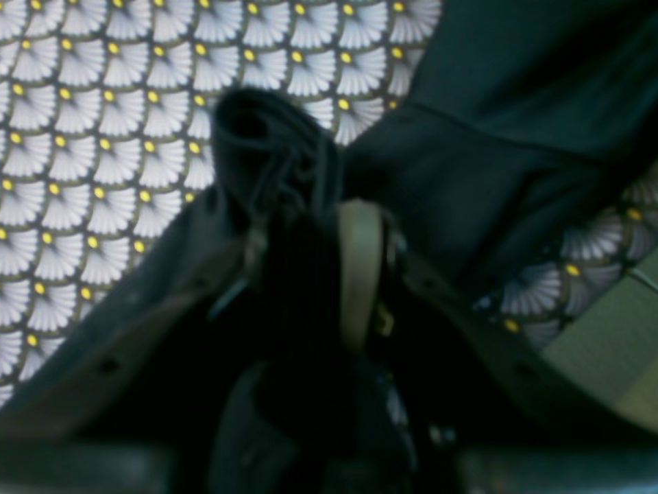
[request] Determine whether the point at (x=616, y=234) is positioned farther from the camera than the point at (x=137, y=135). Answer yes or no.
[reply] no
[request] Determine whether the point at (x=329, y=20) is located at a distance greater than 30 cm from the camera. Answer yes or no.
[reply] no
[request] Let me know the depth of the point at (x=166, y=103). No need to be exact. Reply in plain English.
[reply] The point at (x=166, y=103) is at a depth of 20 cm.
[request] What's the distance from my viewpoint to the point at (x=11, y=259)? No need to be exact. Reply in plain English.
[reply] The range from the camera to the point at (x=11, y=259) is 20 cm.
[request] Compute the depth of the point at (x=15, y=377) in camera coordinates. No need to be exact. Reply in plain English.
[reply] The camera is separated from the point at (x=15, y=377) by 19 cm.
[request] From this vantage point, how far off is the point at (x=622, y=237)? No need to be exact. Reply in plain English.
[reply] In this image, the depth of the point at (x=622, y=237) is roughly 17 cm.
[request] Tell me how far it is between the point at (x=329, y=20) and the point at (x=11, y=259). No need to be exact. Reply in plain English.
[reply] The point at (x=329, y=20) and the point at (x=11, y=259) sit about 21 cm from each other.
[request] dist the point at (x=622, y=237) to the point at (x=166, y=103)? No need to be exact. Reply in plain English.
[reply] The estimated distance from the point at (x=166, y=103) to the point at (x=622, y=237) is 23 cm.
